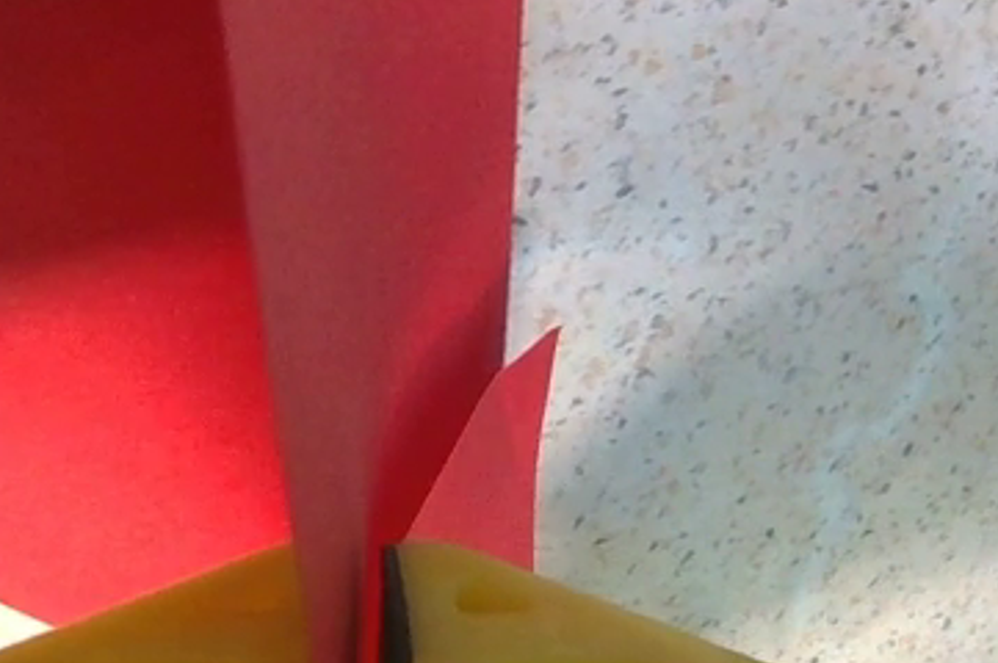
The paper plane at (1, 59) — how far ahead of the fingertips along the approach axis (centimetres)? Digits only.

2.3

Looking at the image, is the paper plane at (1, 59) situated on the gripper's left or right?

left

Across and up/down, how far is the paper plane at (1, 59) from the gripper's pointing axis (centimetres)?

3.3 left / 4.0 up

